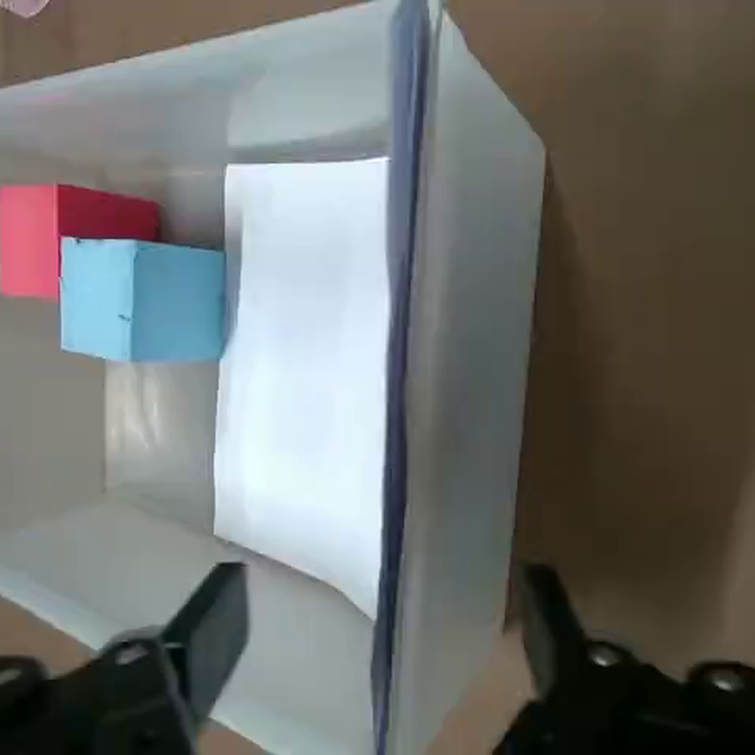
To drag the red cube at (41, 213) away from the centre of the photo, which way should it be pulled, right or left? left
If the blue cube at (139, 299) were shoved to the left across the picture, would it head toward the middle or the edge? the edge
